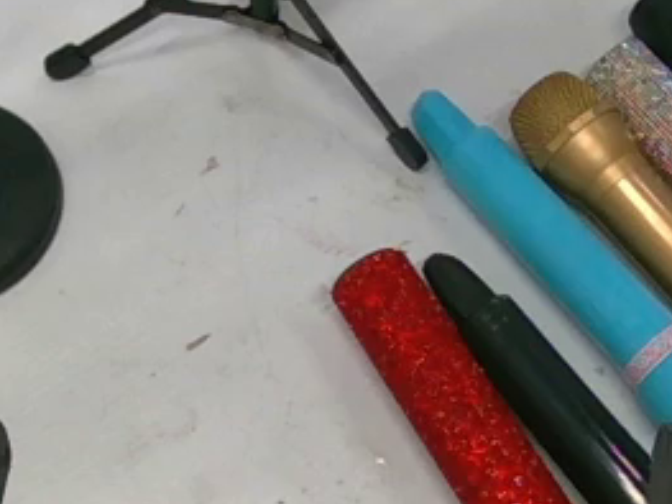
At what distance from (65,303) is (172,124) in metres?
0.107

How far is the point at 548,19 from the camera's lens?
1.938 ft

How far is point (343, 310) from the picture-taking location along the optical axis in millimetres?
494

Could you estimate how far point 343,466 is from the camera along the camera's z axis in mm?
487

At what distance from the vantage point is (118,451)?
19.28 inches

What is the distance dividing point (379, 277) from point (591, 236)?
99 mm

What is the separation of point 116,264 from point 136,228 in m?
0.021

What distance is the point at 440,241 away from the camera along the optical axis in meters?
0.534

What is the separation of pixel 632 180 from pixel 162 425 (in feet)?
0.792

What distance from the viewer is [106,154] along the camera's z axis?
0.554m

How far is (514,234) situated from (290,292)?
0.108 meters

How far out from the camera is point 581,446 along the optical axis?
1.507 ft

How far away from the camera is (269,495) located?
0.481 metres

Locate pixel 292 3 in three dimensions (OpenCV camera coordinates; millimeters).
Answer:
(-20, -117, 532)

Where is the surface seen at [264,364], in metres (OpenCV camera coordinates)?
(-0.032, 0.052, 0.507)

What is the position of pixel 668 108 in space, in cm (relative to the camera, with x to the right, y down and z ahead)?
(15.8, -6.7, 52.5)

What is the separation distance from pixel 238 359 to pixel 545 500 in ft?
0.504

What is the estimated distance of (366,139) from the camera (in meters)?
0.559
